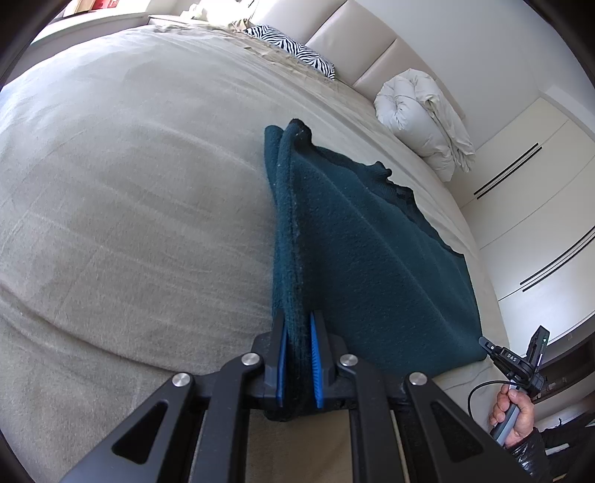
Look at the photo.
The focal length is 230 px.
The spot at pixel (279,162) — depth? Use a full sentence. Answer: The spot at pixel (279,162) is at a depth of 165 mm.
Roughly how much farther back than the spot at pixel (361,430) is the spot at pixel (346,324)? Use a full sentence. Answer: Subtracting the depth of the spot at pixel (361,430) from that of the spot at pixel (346,324) gives 93 mm.
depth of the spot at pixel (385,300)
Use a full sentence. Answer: The spot at pixel (385,300) appears at a camera distance of 161 mm.
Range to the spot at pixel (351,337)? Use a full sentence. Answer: Measured from the camera, the spot at pixel (351,337) is 138 mm away.
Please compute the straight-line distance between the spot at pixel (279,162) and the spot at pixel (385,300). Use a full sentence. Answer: The straight-line distance between the spot at pixel (279,162) and the spot at pixel (385,300) is 133 mm.
